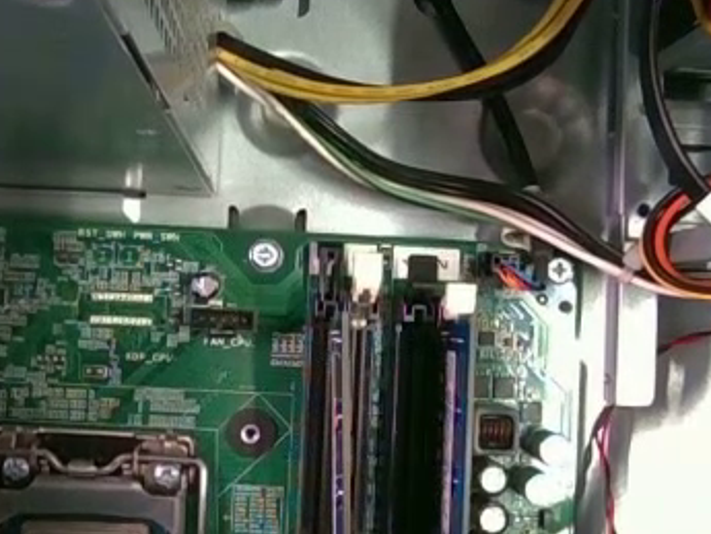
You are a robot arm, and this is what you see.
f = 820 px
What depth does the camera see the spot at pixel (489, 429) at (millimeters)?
196 mm
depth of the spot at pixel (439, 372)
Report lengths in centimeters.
18.6 cm
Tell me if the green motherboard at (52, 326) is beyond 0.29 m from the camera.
No
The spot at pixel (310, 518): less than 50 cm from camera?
Yes
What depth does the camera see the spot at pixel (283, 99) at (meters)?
0.191 m
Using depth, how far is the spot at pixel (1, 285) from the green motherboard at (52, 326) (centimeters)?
1.6 cm
